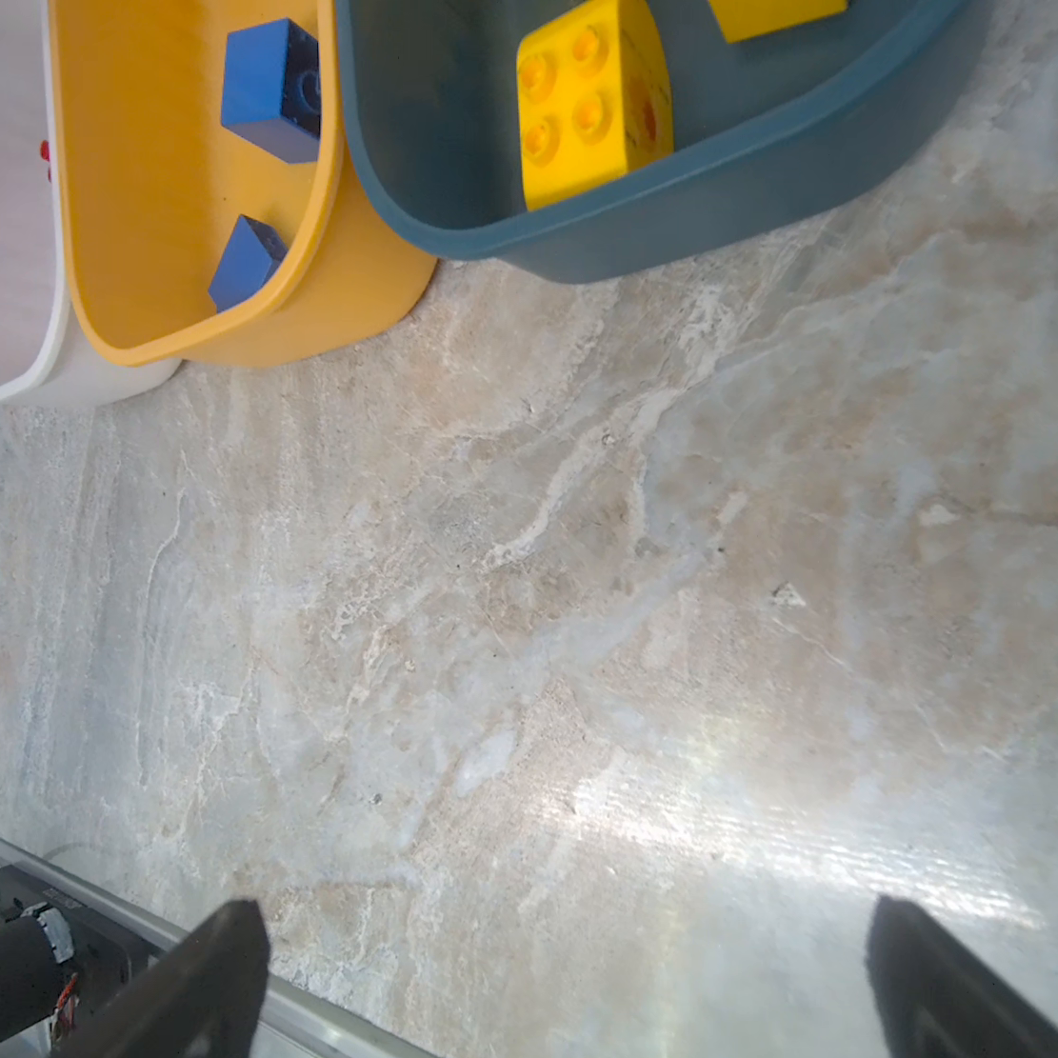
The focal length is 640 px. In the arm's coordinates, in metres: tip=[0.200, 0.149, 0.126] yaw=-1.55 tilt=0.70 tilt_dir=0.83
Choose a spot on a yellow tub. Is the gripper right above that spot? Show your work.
Yellow tub: pixel (155, 176)
Where the gripper would land: (760, 745)
Error right in the picture ≈ -0.254 m
Error up in the picture ≈ 0.214 m
Picture right, in the arm's axes = (cos(yaw), sin(yaw)) = (cos(-1.55), sin(-1.55)) = (0.021, -1.000)
Picture up, in the arm's axes = (-sin(yaw), cos(yaw)) = (1.000, 0.021)
Move = error right · picture right + error up · picture up = -0.254 · (0.021, -1.000) + 0.214 · (1.000, 0.021) = (0.209, 0.258) m
New position = tip + move = (0.200, 0.149) + (0.209, 0.258) = (0.409, 0.407) m
Distance to move = √(0.209² + 0.258²) = 0.332 m
Lined up (within 0.02 m)? 0.332 ≥ 0.02, so no
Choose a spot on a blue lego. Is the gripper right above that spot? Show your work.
Blue lego: pixel (269, 81)
Where the gripper would land: (760, 745)
Error right in the picture ≈ -0.167 m
Error up in the picture ≈ 0.221 m
Picture right, in the arm's axes = (cos(yaw), sin(yaw)) = (cos(-1.55), sin(-1.55)) = (0.021, -1.000)
Picture up, in the arm's axes = (-sin(yaw), cos(yaw)) = (1.000, 0.021)
Move = error right · picture right + error up · picture up = -0.167 · (0.021, -1.000) + 0.221 · (1.000, 0.021) = (0.217, 0.172) m
New position = tip + move = (0.200, 0.149) + (0.217, 0.172) = (0.417, 0.321) m
Distance to move = √(0.217² + 0.172²) = 0.277 m
Lined up (within 0.02 m)? 0.277 ≥ 0.02, so no
